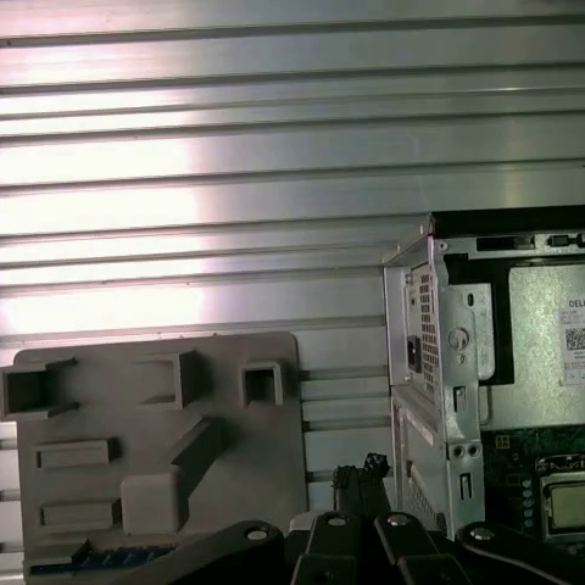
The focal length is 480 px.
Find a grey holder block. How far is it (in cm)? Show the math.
Pixel: (29, 399)
Edges: (35, 362), (41, 420)
Size in the image = √((41 − 35)² + (420 − 362)²) = 58 px
Physical size ≈ 4.1 cm
Distance = focal length × physical size ÷ size in the image = 480 × 4.1 ÷ 58 = 33.9 cm
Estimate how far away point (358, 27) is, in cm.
38.8
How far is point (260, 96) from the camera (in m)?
0.386
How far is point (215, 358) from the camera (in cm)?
37.4
